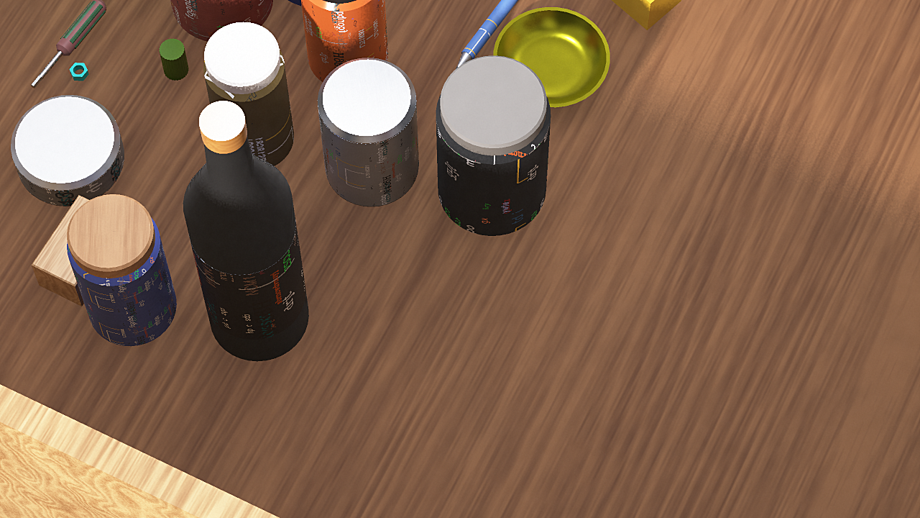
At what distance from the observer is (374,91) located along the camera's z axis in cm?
175.5

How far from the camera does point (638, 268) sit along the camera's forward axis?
5.944 ft

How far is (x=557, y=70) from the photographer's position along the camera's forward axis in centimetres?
188.6

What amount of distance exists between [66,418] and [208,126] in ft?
0.850

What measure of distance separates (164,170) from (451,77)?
0.880ft

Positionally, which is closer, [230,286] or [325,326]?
[230,286]

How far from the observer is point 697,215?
183.2 centimetres

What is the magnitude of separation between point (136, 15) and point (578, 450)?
519 mm

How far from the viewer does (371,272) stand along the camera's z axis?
1.811m

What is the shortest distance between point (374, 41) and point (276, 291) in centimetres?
25.0

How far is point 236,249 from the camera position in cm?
161.0

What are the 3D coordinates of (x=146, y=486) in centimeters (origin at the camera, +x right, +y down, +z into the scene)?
(-17.8, 12.9, 132.7)

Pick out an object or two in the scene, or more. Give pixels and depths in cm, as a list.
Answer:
- nut [79, 67]: 189.0 cm
- jar [252, 85]: 173.4 cm

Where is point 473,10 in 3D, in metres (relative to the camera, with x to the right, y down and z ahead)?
(0.011, -0.203, 1.916)

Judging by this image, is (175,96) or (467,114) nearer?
(467,114)

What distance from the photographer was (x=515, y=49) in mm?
1893

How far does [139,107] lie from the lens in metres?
1.877
